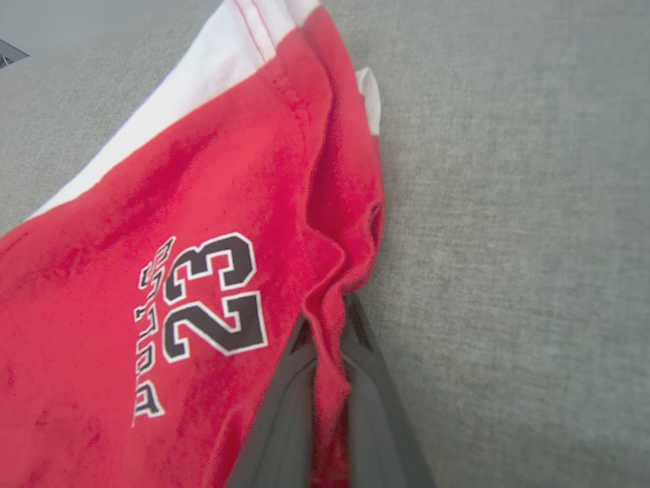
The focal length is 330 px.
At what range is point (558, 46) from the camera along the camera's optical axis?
0.094m

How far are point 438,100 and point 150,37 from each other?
16.9 cm

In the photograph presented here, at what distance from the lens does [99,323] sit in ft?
0.421

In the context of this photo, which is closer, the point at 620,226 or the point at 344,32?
the point at 620,226

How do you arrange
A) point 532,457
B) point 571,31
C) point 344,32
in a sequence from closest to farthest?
point 532,457, point 571,31, point 344,32

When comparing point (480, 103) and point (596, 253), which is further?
point (480, 103)

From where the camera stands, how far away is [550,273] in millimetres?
79

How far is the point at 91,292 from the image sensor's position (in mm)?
135

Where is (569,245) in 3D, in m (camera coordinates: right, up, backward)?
(0.059, 0.000, -0.079)

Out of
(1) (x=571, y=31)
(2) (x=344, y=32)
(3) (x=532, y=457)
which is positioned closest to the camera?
(3) (x=532, y=457)

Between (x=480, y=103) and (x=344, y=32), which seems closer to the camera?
(x=480, y=103)

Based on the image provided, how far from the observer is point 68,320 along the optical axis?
0.134m

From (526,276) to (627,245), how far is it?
22 millimetres

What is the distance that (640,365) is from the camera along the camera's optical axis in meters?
0.067

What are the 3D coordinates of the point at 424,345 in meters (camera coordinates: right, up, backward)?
(0.026, -0.027, -0.085)

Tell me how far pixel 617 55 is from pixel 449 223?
0.200 ft

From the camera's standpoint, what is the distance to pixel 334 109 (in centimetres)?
11.3

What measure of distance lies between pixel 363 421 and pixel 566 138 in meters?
0.085

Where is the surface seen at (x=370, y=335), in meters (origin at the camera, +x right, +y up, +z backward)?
(0.011, -0.022, -0.079)

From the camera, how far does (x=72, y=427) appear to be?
0.114m

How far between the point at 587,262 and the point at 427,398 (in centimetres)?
5.0

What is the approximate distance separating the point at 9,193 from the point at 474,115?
0.891ft

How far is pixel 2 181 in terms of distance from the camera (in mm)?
221
